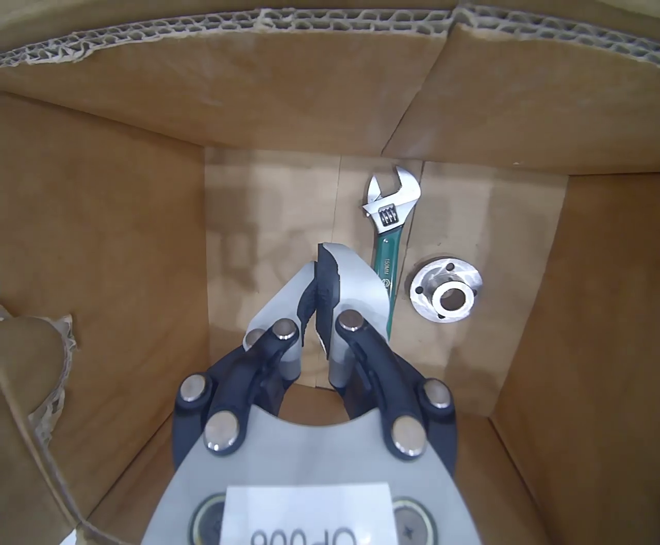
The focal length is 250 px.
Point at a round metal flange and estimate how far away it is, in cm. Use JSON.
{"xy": [445, 288], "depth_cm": 18.4}
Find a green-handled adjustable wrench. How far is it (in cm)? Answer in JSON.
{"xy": [388, 212], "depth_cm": 18.8}
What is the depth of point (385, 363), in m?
0.070
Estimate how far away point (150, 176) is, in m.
0.166
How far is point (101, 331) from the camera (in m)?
0.143
